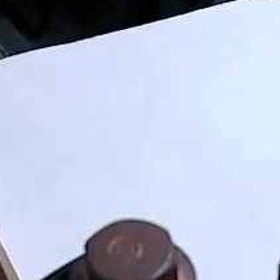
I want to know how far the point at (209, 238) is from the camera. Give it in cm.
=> 31.3 cm
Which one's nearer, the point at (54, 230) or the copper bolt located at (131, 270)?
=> the copper bolt located at (131, 270)
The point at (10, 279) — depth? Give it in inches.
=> 9.3 in
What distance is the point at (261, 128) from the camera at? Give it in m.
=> 0.381 m
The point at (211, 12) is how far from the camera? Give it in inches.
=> 18.7 in
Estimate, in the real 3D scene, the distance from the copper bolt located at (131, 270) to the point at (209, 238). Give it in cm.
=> 22.2 cm
